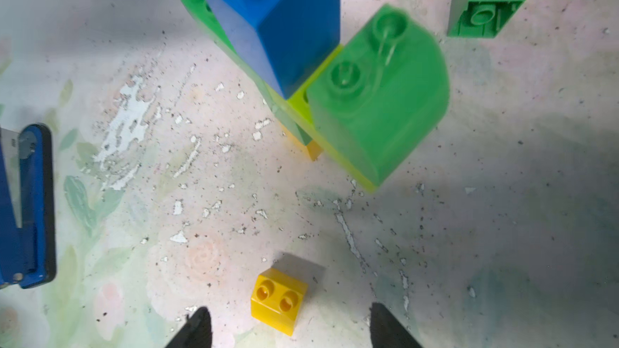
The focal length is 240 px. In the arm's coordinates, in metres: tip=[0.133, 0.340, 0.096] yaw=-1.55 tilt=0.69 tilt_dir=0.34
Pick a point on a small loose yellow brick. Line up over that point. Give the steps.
Small loose yellow brick: pixel (279, 300)
Spot straight below the gripper: (315, 275)
Error right in the image: about -0.018 m
Error up in the image: about -0.010 m
Image right, in the arm's axes = (cos(yaw), sin(yaw)) = (cos(-1.55), sin(-1.55)) = (0.021, -1.000)
Image up, in the arm's axes = (-sin(yaw), cos(yaw)) = (1.000, 0.021)
Move = error right * image right + error up * image up = -0.018 * (0.021, -1.000) + (-0.010) * (1.000, 0.021) = (-0.010, 0.018) m
New position = tip + move = (0.133, 0.340) + (-0.010, 0.018) = (0.123, 0.358) m
Distance to move = sqrt((-0.010)^2 + 0.018^2) = 0.021 m
Lined up before moving (within 0.02 m)? 0.021 >= 0.02, so no
